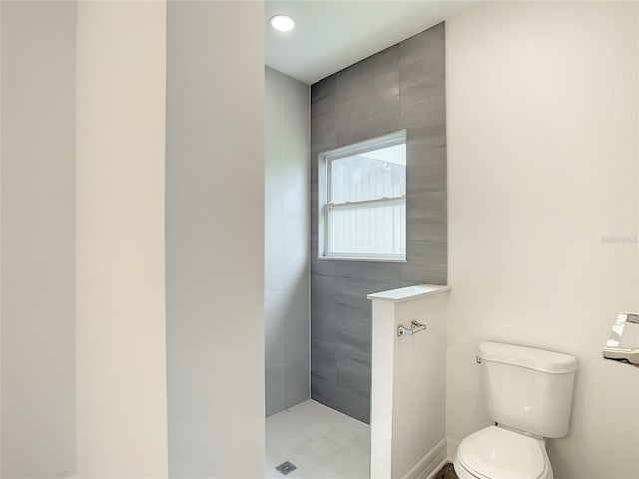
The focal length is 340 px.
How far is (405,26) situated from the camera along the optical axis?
2.08 meters

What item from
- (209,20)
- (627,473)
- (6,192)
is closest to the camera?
(209,20)

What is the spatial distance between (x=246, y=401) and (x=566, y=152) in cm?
183

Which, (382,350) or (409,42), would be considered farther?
(409,42)

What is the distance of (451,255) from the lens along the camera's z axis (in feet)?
6.64

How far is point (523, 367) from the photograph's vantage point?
5.37ft

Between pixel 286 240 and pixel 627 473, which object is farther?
pixel 286 240

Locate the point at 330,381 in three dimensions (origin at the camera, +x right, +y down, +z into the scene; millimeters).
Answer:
(91, 1132, 2695)

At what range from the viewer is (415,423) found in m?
1.78

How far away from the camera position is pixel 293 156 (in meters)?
2.74

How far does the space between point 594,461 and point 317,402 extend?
181 cm

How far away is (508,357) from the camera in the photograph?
1.68 metres

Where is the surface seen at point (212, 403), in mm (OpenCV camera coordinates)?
(-174, 267, 551)

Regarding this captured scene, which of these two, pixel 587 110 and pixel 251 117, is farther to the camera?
pixel 587 110

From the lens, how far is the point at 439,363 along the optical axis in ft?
6.56

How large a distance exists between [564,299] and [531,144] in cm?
80

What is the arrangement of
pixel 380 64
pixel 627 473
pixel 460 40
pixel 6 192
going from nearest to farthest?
pixel 6 192 < pixel 627 473 < pixel 460 40 < pixel 380 64

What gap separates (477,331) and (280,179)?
1.72m

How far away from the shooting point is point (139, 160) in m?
0.55

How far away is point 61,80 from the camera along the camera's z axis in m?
0.79

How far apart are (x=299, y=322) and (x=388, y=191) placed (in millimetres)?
1283

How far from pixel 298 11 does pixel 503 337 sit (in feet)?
7.04

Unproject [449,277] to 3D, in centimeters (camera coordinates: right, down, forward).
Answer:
(78, 23, 204)
